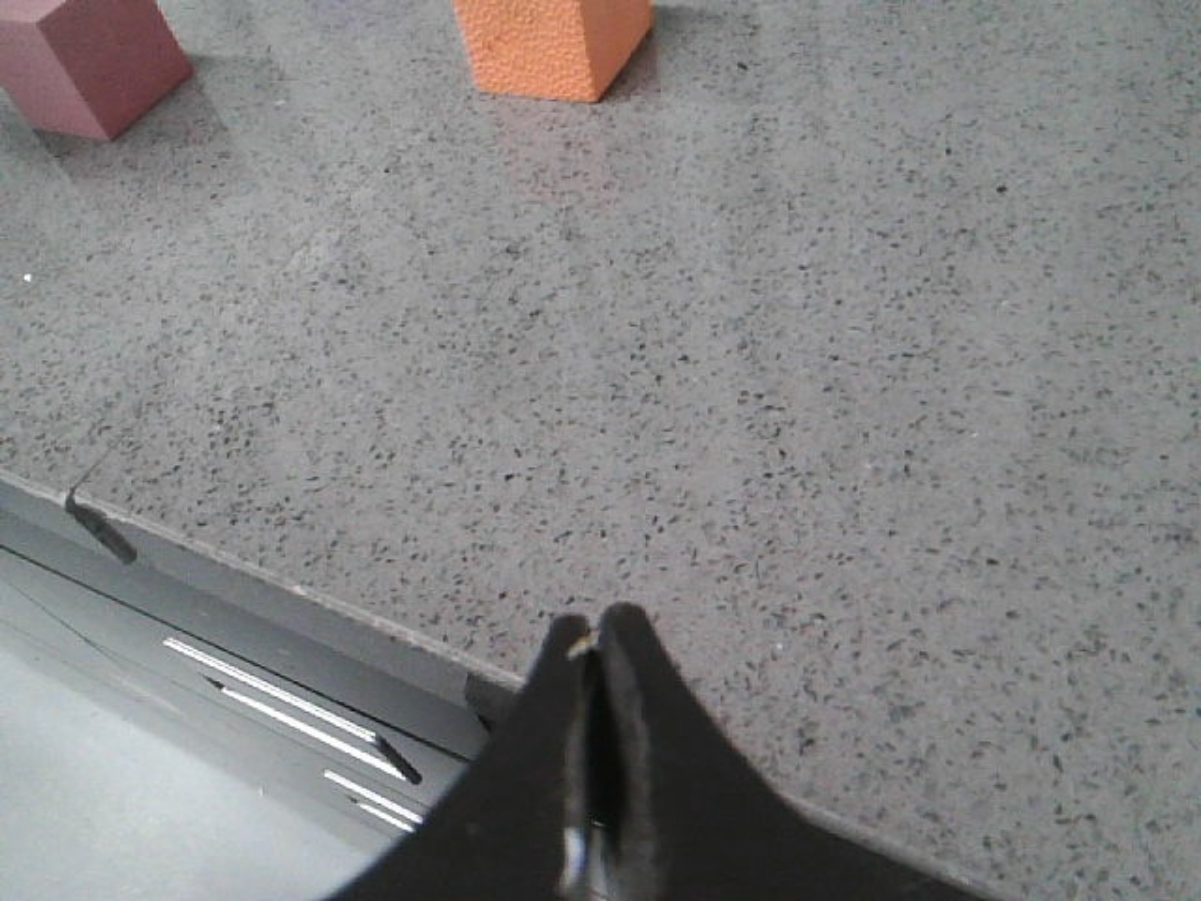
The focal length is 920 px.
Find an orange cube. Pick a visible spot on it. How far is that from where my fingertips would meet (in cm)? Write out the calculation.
Where the fingertips would meet: at (618, 682), depth ≈ 11.7 cm
Orange cube: at (548, 42), depth ≈ 37.4 cm
Forward = object depth − fingertip depth = 37.4 − 11.7 = 25.7 cm
Right of the fingertips ≈ -2.1 cm
Down from the fingertips ≈ -18.8 cm
Distance = √(forward² + right² + down²) = √(25.7² + (-2.1)² + (-18.8)²) = 31.9 cm
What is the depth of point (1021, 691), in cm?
20.9
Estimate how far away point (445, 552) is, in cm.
25.9
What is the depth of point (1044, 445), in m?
0.248
